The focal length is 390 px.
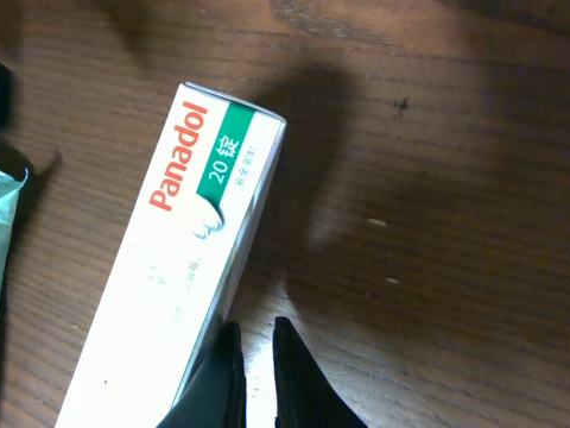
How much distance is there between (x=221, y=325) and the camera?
0.295 feet

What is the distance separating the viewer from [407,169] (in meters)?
0.118

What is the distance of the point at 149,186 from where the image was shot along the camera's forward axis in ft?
0.248

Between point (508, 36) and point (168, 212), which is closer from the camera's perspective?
point (168, 212)

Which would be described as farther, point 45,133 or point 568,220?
point 45,133

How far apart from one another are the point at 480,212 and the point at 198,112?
8.5 cm

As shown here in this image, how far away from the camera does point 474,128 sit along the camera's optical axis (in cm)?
11.5

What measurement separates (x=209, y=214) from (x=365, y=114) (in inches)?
2.66

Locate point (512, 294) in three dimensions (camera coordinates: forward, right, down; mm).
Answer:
(113, 63, 22)

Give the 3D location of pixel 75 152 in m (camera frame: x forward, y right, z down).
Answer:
(0.141, -0.081, -0.024)

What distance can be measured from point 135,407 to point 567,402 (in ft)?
0.365

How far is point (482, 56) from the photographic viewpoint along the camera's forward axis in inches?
4.54

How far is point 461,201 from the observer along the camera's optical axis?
0.116 meters

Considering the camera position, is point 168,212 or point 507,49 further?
point 507,49

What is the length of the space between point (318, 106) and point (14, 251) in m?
0.131

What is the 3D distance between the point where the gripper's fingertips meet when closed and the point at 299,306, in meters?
0.033

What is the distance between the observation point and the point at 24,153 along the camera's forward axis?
14.5cm

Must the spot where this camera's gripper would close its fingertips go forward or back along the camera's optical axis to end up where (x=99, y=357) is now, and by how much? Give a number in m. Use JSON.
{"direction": "back", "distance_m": 0.017}

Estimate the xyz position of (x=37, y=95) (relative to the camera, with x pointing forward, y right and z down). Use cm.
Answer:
(14.5, -9.9, -4.8)

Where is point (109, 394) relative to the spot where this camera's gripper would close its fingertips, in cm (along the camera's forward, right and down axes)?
(-1.7, -2.7, 0.3)

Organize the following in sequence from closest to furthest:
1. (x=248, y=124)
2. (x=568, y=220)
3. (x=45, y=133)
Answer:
(x=248, y=124) → (x=568, y=220) → (x=45, y=133)

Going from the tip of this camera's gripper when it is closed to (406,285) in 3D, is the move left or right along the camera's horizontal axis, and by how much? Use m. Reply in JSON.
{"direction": "right", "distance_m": 0.045}

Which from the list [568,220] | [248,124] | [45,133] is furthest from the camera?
[45,133]

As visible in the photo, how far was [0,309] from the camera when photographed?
0.146m

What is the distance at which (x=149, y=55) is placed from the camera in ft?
0.445

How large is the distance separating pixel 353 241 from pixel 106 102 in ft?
0.337

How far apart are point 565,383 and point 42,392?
17.4cm
